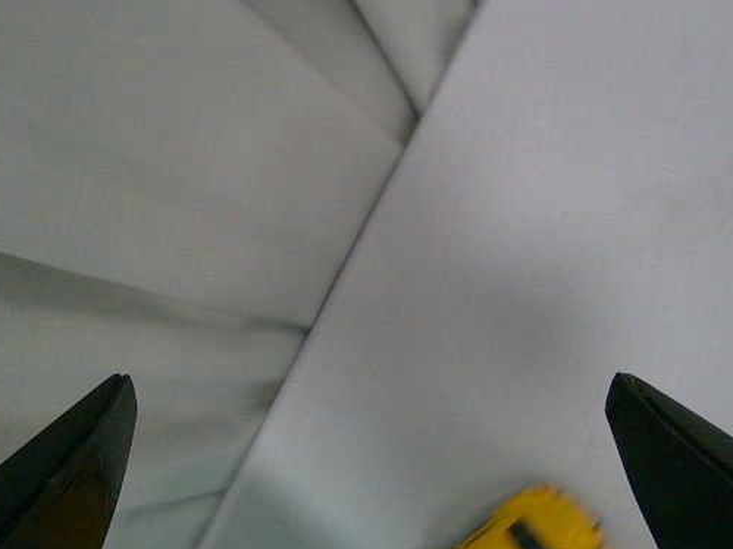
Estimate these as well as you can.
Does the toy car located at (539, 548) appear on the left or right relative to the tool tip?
right
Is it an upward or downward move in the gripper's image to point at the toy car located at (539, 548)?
down
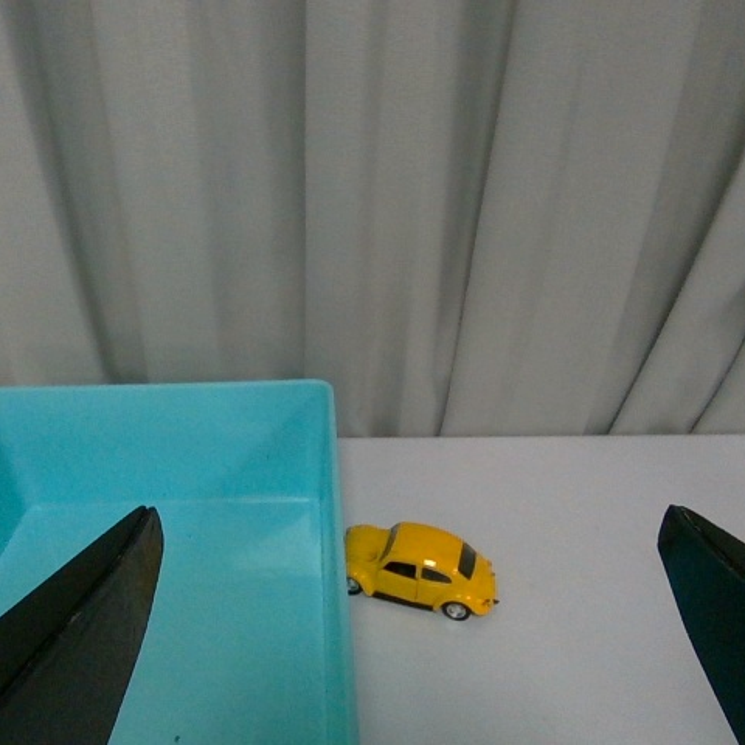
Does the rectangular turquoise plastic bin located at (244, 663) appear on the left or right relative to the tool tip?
left
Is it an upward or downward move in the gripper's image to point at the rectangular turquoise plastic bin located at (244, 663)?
down
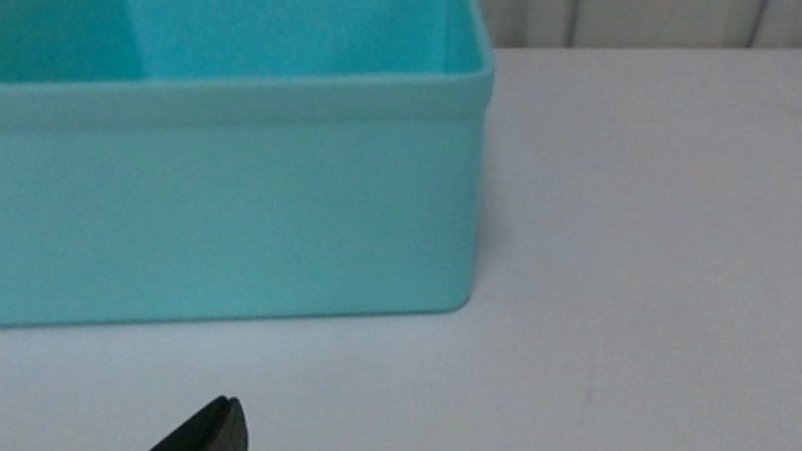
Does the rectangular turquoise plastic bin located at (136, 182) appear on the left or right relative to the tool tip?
left
